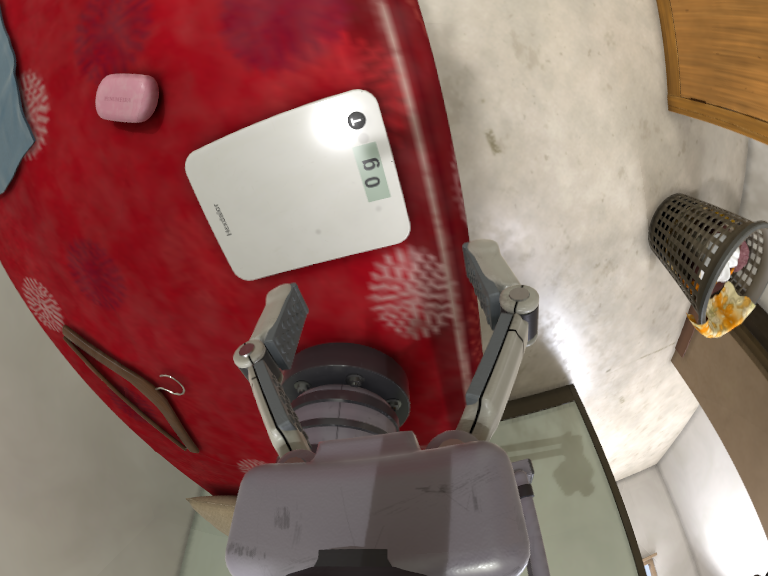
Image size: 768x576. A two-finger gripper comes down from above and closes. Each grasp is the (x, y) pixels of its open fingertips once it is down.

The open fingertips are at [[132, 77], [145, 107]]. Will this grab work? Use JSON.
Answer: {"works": false, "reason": "too_narrow"}

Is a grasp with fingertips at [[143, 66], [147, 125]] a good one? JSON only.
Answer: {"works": true}

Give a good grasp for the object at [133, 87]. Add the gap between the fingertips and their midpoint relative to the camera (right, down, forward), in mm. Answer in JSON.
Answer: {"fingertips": [[129, 126], [138, 63]], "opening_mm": 76, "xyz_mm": [-286, -219, 268]}

